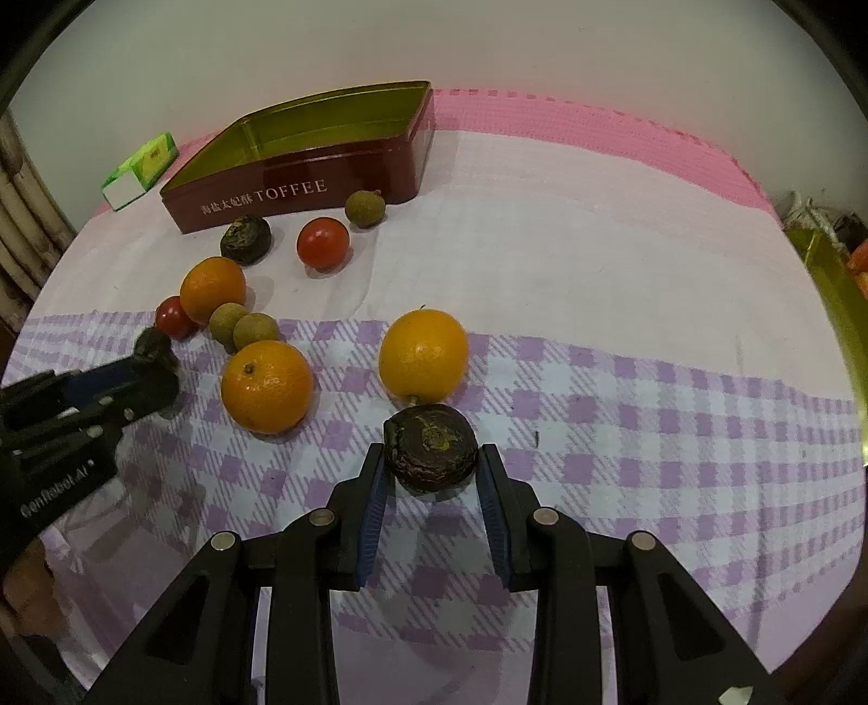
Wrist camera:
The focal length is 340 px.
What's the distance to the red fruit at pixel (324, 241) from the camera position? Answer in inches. 6.7 in
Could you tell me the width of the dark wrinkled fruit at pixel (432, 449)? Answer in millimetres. 32 mm
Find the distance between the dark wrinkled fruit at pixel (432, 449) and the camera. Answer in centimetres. 10.8 cm
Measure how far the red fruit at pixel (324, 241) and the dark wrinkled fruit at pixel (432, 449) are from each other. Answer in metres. 0.130 m
